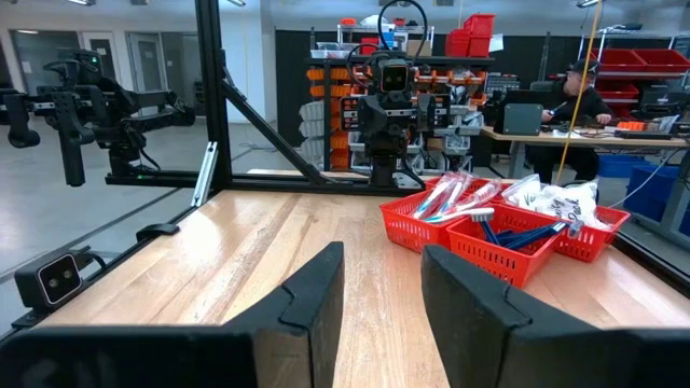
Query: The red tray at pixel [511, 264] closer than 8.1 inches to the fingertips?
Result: no
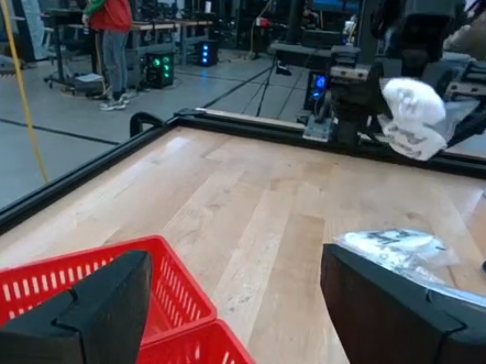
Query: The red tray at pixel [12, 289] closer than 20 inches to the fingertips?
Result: yes
